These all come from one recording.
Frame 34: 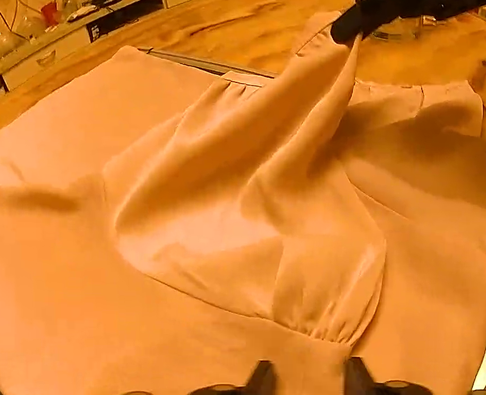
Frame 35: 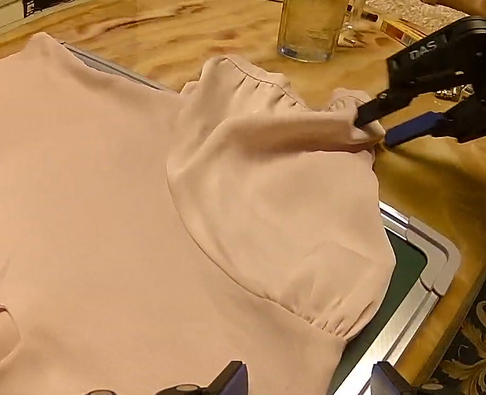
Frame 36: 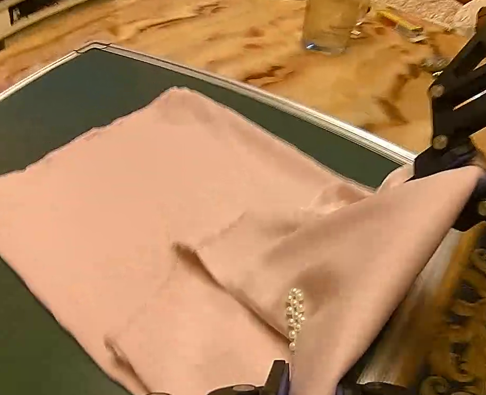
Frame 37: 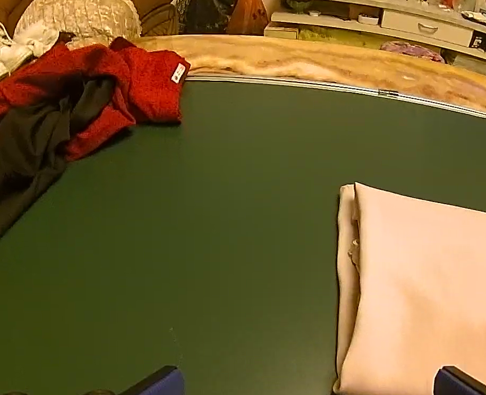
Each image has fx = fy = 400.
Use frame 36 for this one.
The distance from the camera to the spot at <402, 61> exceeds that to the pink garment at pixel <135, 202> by 0.27m.
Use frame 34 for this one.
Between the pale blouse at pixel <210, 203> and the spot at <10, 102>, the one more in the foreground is the pale blouse at pixel <210, 203>.
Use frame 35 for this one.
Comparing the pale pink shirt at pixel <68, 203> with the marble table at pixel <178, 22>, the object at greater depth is the marble table.
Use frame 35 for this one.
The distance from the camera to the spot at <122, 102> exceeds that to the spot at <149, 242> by 0.15m.
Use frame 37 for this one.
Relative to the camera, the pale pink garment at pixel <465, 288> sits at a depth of 0.26m.
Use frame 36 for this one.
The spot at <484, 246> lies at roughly 0.92m from the camera.
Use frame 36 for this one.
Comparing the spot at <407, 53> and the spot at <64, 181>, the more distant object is the spot at <407, 53>.
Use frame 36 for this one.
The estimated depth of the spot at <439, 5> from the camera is 1.28m.
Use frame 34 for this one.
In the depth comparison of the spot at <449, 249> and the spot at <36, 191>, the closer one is the spot at <449, 249>.
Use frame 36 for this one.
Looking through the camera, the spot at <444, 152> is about 0.17m away.
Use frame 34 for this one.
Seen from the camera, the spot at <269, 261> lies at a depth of 0.19m.
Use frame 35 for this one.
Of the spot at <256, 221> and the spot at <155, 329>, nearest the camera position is the spot at <155, 329>.
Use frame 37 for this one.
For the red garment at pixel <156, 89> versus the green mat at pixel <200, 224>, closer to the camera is the green mat.
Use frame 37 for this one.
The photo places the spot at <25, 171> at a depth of 0.42m.
